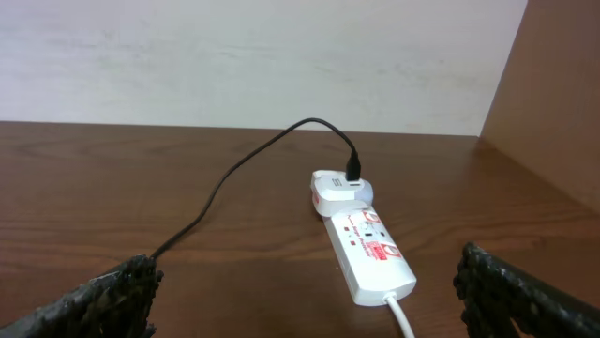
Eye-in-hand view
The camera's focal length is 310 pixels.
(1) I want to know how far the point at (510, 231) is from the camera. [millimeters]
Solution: I'd estimate 404 millimeters.
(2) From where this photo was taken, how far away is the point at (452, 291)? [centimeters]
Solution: 30.8 centimeters.
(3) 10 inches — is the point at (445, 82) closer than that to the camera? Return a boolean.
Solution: false
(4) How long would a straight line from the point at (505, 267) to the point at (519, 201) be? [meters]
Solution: I get 0.497 meters.
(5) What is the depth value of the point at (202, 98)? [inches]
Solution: Roughly 22.5 inches from the viewpoint.
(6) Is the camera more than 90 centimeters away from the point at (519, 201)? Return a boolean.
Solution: false
